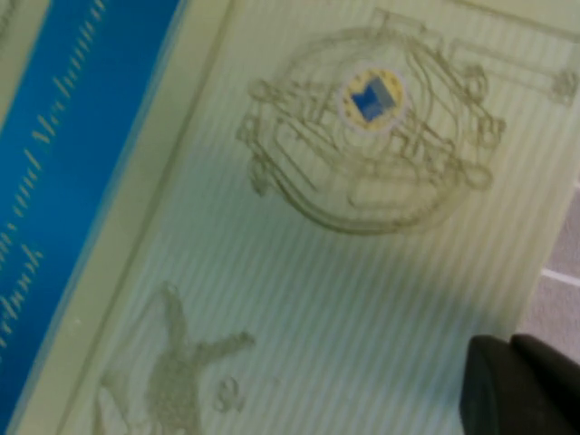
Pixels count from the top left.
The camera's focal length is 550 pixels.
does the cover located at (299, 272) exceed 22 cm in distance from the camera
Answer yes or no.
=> no
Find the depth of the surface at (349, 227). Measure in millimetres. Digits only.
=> 127
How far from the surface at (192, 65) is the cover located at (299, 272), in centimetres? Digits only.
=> 5.8
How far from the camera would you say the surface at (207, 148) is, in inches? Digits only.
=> 5.4
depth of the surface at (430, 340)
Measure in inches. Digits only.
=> 4.8
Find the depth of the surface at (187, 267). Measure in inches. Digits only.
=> 5.3
